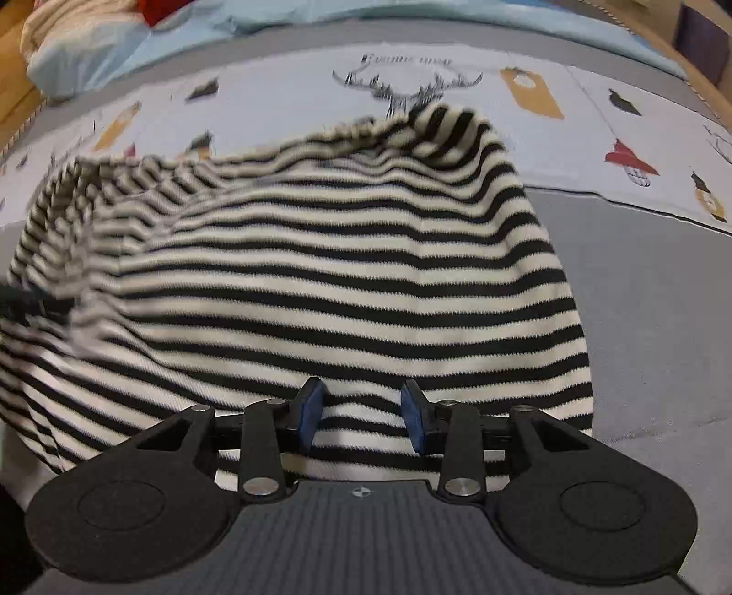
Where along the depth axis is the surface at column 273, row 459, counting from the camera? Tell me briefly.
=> Maybe 6.5cm.
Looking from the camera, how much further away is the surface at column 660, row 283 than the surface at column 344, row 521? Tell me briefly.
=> It's 15.0cm farther away.
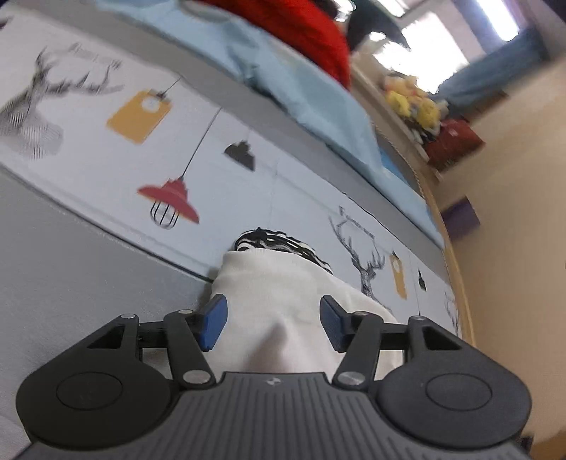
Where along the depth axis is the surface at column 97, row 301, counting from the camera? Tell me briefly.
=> Maybe 18.1cm.
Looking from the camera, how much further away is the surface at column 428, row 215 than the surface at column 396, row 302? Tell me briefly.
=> It's 55.0cm farther away.
